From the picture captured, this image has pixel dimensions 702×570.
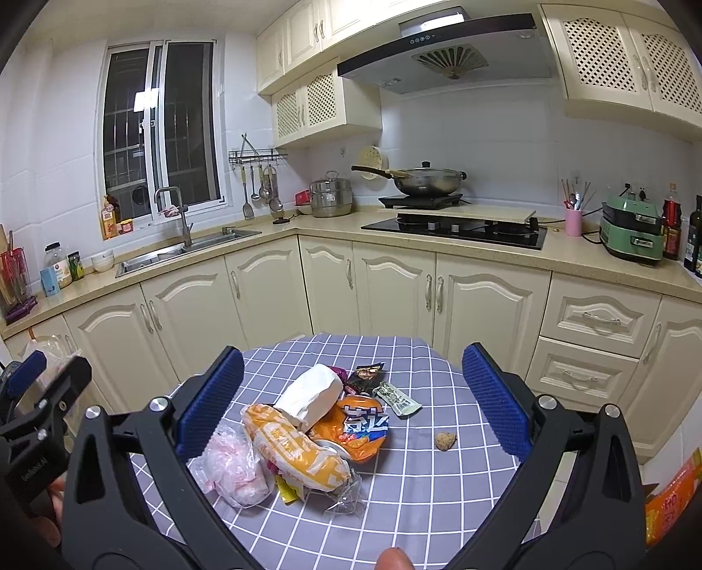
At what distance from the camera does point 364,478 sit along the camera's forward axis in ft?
0.794

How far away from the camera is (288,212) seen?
6.530 ft

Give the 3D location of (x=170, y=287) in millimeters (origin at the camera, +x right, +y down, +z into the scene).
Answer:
(-803, 73, 1002)

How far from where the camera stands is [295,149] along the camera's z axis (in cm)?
196.4

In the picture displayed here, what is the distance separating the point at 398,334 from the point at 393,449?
88.7 centimetres

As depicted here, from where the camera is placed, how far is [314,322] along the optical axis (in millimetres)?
1604

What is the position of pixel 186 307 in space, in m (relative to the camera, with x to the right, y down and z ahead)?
(-0.761, 0.168, 1.064)

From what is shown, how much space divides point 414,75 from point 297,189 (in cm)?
128.1

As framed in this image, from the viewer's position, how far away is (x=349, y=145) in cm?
173.9

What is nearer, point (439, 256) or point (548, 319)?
point (548, 319)

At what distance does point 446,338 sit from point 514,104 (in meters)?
1.136

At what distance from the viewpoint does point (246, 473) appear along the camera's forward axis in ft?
0.691

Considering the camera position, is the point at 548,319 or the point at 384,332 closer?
the point at 548,319

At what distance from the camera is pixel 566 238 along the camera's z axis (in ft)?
2.637

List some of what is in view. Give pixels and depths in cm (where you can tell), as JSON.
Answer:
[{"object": "clear pink-tinted plastic bag", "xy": [235, 469]}, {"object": "black hob", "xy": [456, 228], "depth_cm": 93.5}, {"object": "wok", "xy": [426, 180], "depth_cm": 110.4}, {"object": "blue-grey checked cloth", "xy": [421, 364], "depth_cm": 43.1}, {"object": "orange snack bag", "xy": [364, 428], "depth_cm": 28.9}, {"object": "orange-and-white wrapper", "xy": [299, 452], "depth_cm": 20.7}]

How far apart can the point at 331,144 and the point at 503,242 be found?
148.5cm

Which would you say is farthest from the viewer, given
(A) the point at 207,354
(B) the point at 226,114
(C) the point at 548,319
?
(B) the point at 226,114

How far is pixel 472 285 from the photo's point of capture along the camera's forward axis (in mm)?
841
